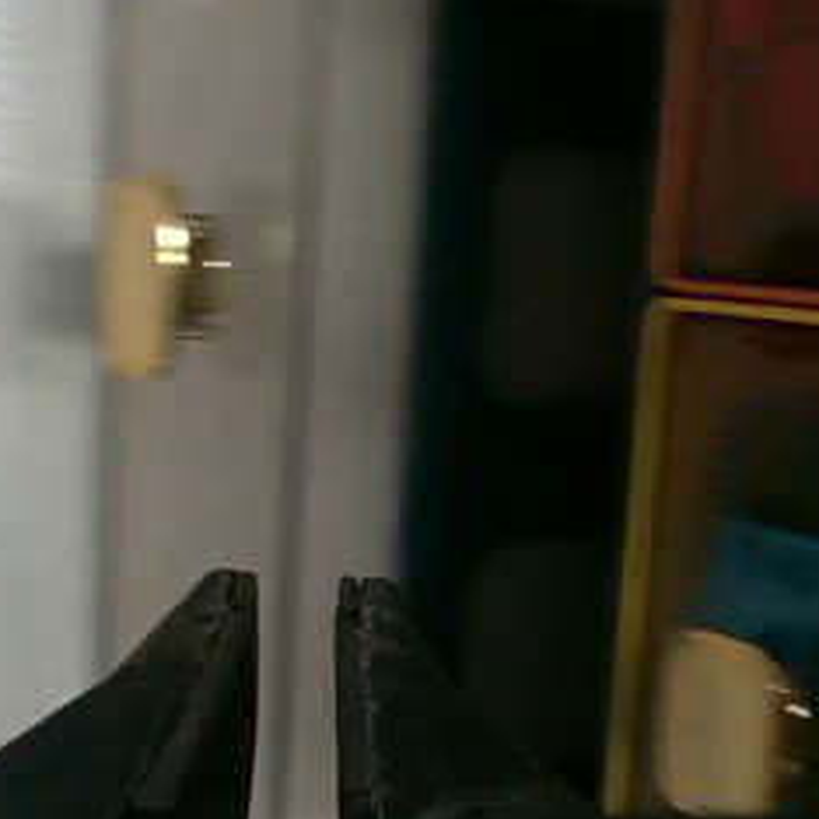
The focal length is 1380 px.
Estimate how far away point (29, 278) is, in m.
0.297
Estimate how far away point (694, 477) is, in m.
0.283
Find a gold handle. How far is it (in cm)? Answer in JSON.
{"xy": [166, 264], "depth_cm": 25.4}
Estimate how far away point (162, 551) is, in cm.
32.7
